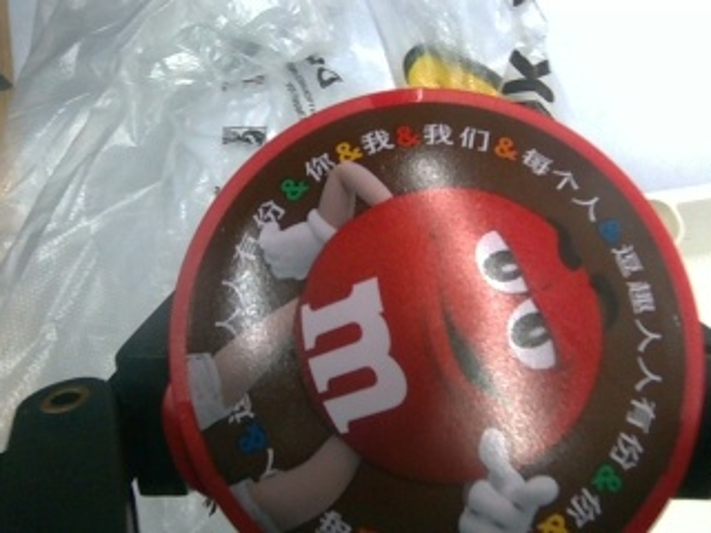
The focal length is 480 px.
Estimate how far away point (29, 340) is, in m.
0.150
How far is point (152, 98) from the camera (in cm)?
19.2
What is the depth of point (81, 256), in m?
0.160
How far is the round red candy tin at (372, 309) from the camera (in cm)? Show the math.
True span ≈ 5.7 cm
Edge pixels: (175, 308), (695, 313)
Span in pixels = sqrt((695 - 175)^2 + (313 - 308)^2) = 520 px
Depth = focal length * true span / span in pixels = 480 * 5.7 / 520 = 5.3 cm
